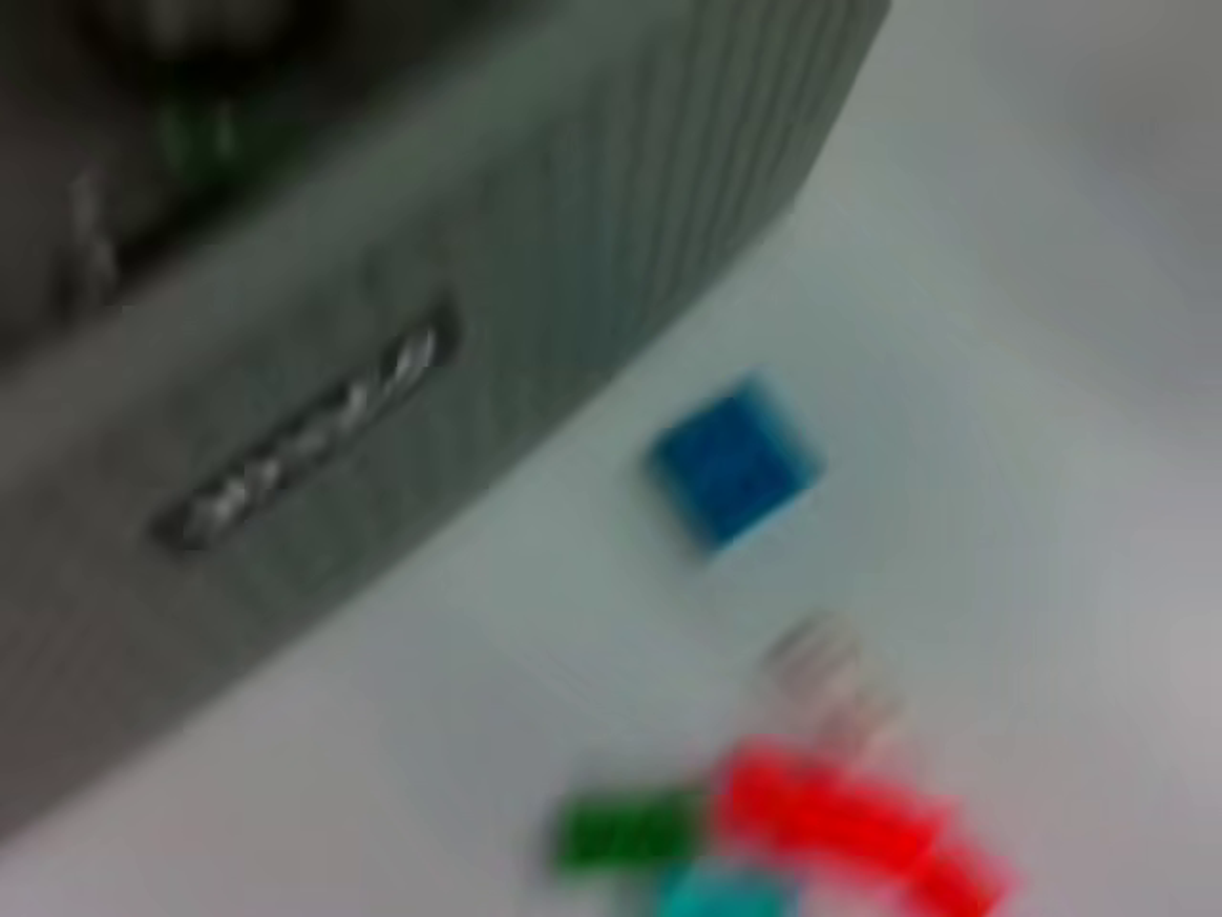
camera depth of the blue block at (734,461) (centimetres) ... 28.5
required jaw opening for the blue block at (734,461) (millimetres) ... 36
